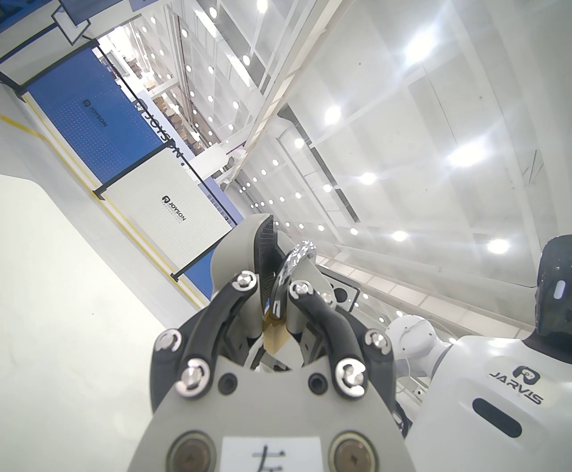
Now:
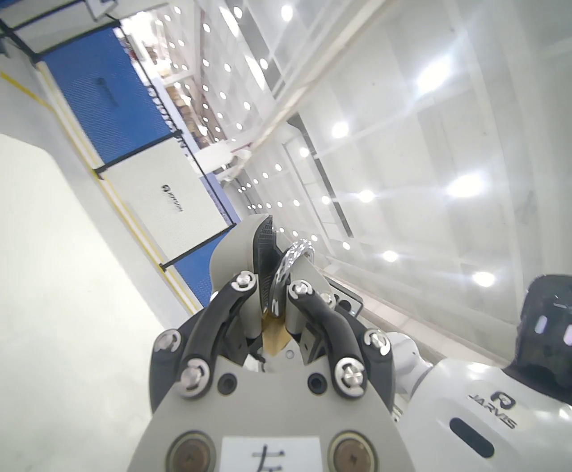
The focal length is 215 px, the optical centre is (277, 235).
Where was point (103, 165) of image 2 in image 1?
[101, 185]
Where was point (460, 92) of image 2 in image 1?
[450, 58]
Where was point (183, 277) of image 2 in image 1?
[196, 284]
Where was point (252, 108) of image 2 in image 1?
[241, 106]
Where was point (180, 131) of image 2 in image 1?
[173, 141]
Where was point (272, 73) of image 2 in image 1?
[256, 68]
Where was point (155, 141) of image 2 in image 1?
[149, 154]
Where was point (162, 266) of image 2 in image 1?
[174, 276]
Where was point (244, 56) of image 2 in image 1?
[225, 55]
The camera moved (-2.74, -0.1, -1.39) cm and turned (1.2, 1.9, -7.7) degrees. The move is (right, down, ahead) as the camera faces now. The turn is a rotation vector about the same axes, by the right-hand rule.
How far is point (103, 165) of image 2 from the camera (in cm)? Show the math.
Match in image 1: (101, 185)
Lens distortion: too large to triangulate
Depth ≈ 240.8 cm
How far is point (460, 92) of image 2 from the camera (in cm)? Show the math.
Match in image 1: (450, 58)
Lens distortion: too large to triangulate
Depth ≈ 286.4 cm
